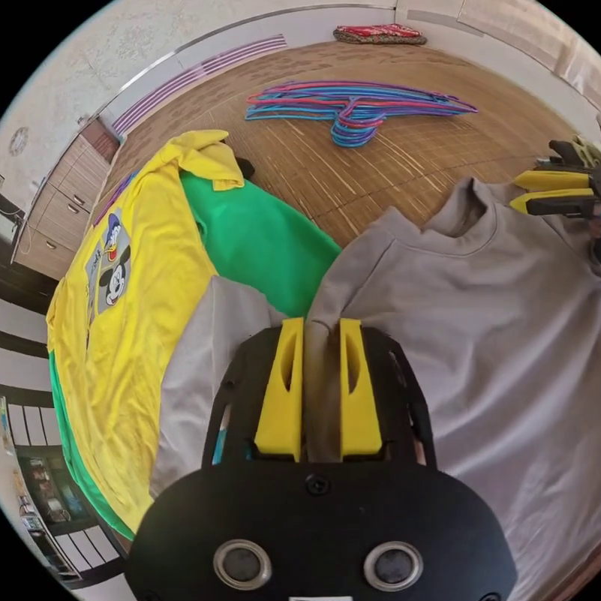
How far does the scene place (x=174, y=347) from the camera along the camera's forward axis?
0.632ft

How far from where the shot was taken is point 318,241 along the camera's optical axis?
22.3 centimetres

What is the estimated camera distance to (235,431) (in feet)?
0.207

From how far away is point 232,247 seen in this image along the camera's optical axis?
22.8 cm

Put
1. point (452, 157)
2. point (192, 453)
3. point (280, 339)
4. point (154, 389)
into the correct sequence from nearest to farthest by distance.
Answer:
point (280, 339) < point (192, 453) < point (154, 389) < point (452, 157)

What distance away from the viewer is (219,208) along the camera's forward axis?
0.807ft

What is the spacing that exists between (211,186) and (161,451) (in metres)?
0.331

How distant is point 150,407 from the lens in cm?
20.5

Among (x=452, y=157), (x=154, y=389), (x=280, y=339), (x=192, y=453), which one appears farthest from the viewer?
(x=452, y=157)

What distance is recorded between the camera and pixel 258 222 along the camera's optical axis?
246 millimetres

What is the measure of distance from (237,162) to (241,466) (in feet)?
1.294

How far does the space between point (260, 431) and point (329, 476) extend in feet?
0.094

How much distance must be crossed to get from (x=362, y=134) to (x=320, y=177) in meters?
0.108

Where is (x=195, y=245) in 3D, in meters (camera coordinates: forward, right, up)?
(0.209, -0.112, 0.059)

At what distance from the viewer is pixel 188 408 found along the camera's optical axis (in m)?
0.172

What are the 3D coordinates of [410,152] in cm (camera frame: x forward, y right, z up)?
(27.3, 17.2, 25.0)

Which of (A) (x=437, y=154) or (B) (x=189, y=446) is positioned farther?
(A) (x=437, y=154)

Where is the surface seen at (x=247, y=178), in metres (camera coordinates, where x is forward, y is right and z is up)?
(0.311, -0.088, 0.197)

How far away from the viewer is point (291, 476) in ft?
0.146

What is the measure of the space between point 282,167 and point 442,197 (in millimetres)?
249

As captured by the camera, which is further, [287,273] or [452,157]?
[452,157]

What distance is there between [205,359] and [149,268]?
0.136 m

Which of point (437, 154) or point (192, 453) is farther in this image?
point (437, 154)
